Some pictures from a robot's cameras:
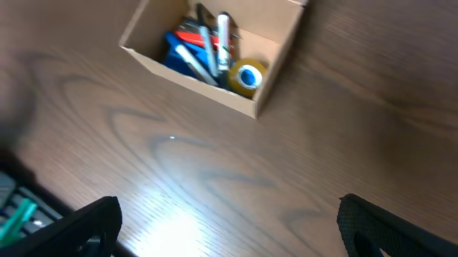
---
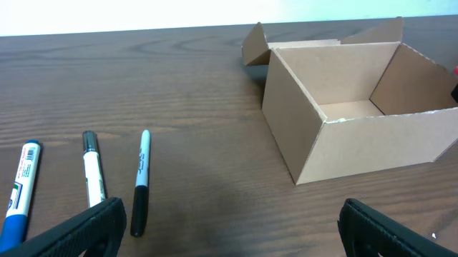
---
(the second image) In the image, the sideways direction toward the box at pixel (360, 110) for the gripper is right.
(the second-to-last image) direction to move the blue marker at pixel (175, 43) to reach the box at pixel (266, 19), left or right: right
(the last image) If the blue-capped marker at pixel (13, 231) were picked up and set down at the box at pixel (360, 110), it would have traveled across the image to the right.
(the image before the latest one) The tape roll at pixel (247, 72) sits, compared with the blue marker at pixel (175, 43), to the right in the photo.
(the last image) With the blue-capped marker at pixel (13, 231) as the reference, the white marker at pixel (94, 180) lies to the right in the picture.
